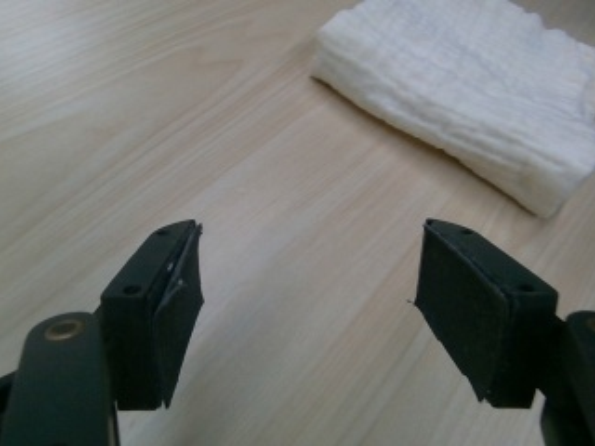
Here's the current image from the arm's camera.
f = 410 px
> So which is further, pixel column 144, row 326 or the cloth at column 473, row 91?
The farther one is the cloth at column 473, row 91.
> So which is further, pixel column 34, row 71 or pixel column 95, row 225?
The farther one is pixel column 34, row 71.
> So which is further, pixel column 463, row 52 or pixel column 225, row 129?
The farther one is pixel column 463, row 52.
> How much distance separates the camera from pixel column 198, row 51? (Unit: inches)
It's 8.5 inches away.
